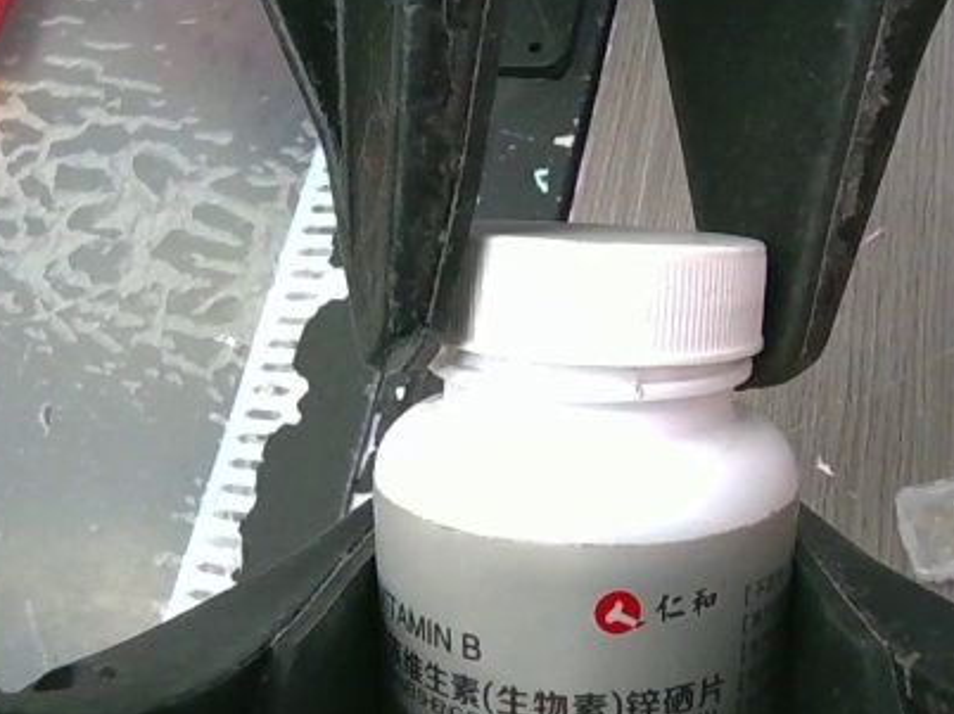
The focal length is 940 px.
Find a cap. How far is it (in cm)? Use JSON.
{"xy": [582, 295], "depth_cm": 9.2}
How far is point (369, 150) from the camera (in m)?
0.097
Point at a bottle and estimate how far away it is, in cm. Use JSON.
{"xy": [589, 508], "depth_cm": 9.0}
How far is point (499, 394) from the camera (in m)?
0.096
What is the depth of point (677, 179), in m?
0.384
